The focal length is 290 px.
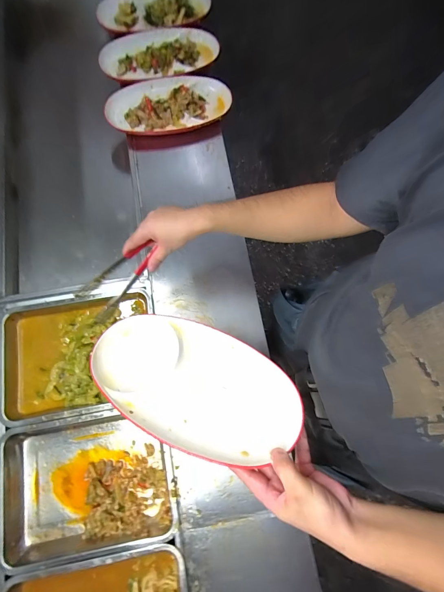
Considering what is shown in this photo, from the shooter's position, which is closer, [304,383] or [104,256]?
[304,383]

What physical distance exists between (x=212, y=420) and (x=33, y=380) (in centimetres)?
47.4

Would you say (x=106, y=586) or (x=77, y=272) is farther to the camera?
(x=77, y=272)

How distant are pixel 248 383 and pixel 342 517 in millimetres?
189

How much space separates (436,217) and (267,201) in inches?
10.10

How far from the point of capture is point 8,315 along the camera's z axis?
0.658m

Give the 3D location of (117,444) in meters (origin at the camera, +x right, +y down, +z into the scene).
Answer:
(-0.230, 0.328, 0.642)

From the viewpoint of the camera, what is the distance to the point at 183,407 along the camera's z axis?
1.408 feet

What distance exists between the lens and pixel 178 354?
46.8 centimetres

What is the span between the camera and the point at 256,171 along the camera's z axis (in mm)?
1573

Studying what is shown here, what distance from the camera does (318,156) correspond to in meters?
1.625

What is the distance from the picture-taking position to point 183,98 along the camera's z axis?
0.779m

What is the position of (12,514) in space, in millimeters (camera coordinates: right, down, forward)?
(-427, 444, 591)

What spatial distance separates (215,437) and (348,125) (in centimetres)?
184.9

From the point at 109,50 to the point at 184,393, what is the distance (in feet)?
3.020

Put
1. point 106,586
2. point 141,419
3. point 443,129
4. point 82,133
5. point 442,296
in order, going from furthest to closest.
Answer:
point 82,133, point 106,586, point 141,419, point 443,129, point 442,296

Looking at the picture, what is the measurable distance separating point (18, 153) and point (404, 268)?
1.098 metres

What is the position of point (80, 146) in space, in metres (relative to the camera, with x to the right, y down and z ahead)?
(-0.479, -0.505, 0.983)

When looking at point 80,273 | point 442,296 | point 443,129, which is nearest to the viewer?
point 442,296

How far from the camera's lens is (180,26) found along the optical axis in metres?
0.812

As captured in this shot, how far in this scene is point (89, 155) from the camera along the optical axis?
101.7 cm

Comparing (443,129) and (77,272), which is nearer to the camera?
(443,129)

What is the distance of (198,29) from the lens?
0.811 meters
